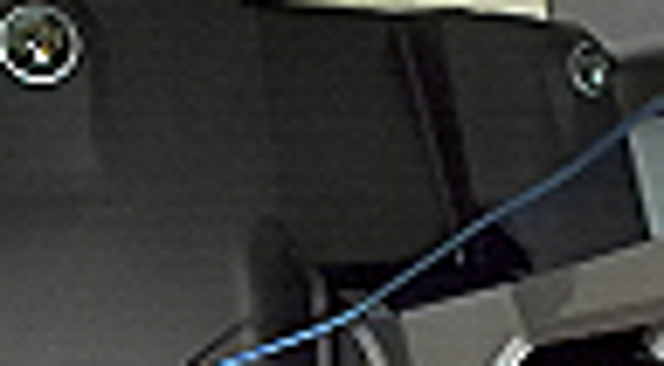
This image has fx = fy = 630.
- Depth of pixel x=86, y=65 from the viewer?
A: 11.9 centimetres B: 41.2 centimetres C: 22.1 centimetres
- B
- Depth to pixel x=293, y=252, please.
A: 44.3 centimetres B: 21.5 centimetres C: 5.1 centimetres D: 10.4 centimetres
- A
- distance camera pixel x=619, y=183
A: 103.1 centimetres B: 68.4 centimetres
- B
